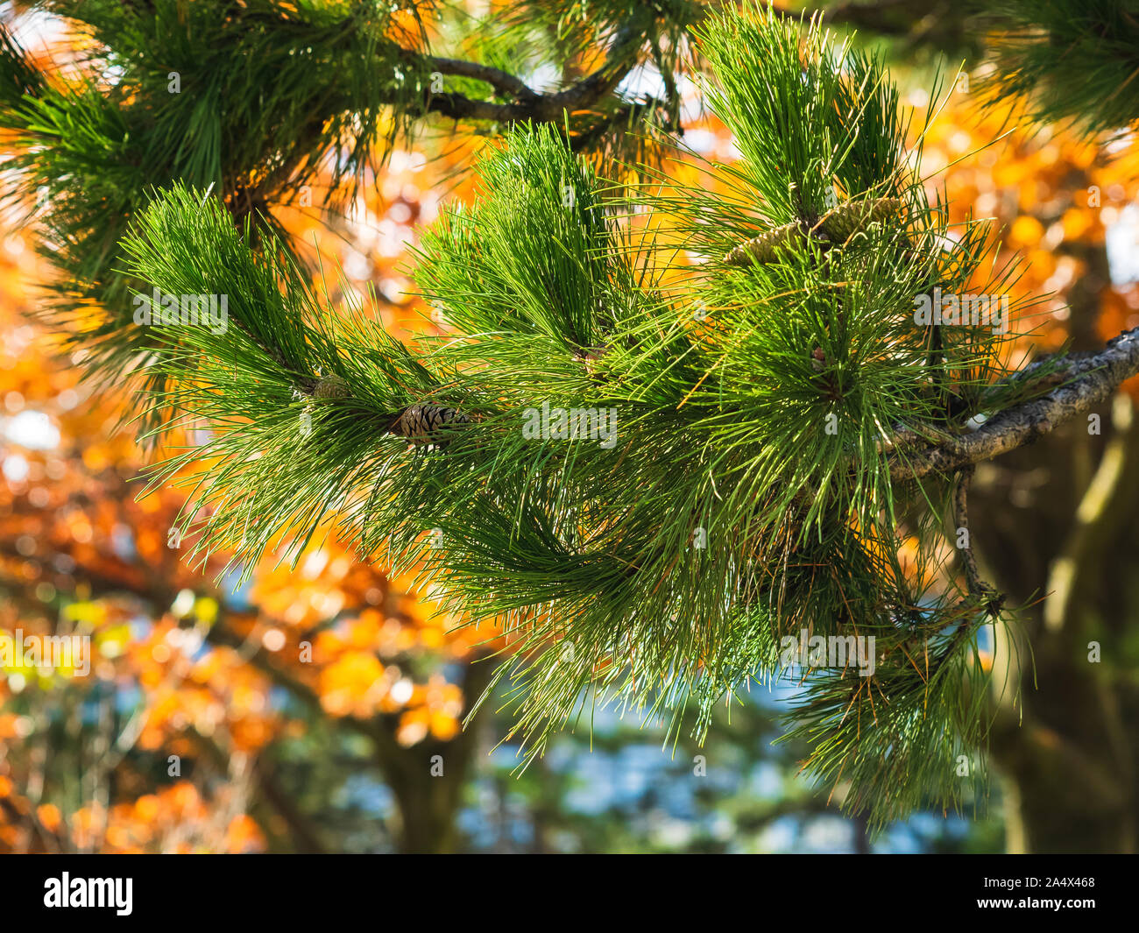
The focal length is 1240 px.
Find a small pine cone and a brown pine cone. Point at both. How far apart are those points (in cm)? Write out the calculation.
Small pine cone: pixel (766, 245), depth ~ 87.3 cm
Brown pine cone: pixel (858, 216), depth ~ 86.8 cm
Offset across the image ~ 6.7 cm
Depth offset = 87.3 - 86.8 = 0.5 cm
Distance = sqrt(offset across the image**2 + depth offset**2) = sqrt(6.7**2 + 0.5**2) = 6.7 cm
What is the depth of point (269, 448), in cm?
95.2
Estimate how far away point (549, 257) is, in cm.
90.7
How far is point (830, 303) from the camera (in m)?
0.838
